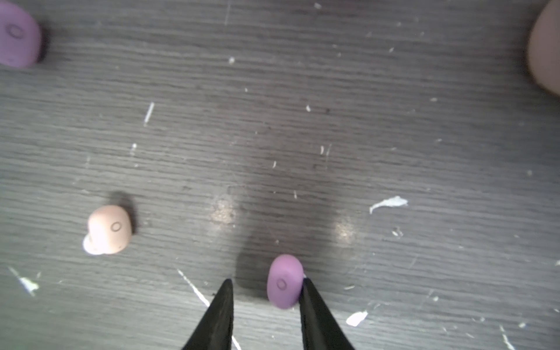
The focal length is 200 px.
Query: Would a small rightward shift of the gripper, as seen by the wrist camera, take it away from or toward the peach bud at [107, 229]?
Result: away from
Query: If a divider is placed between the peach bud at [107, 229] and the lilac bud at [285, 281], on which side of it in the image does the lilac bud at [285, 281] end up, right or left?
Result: right
